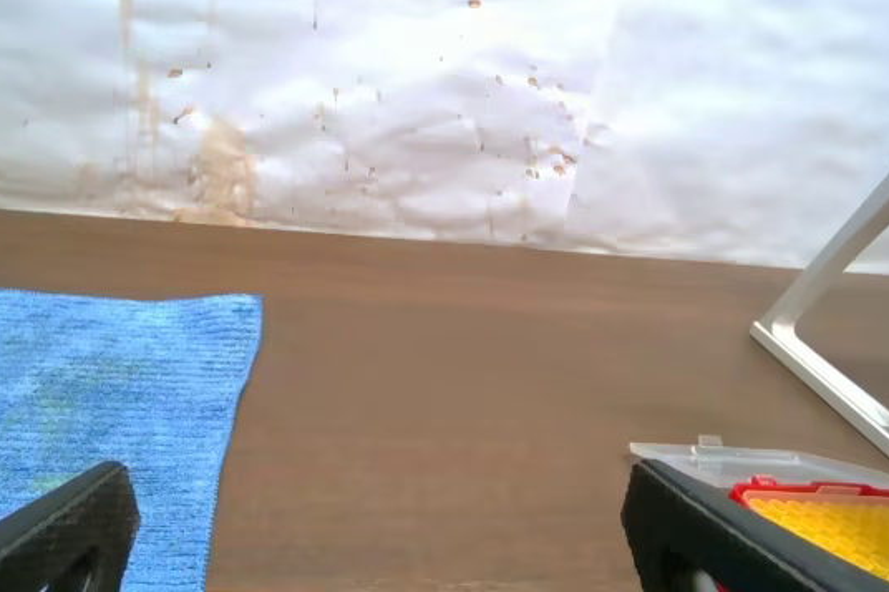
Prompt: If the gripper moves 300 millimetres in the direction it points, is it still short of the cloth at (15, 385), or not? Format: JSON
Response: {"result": false}

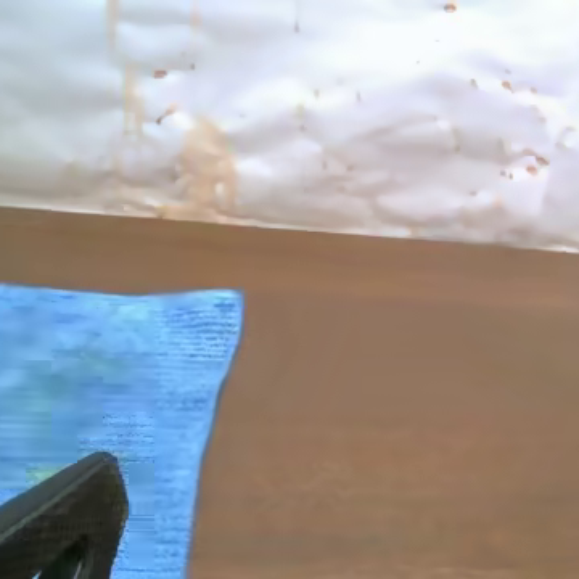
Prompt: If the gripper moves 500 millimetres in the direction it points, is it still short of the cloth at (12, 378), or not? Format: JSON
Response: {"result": false}

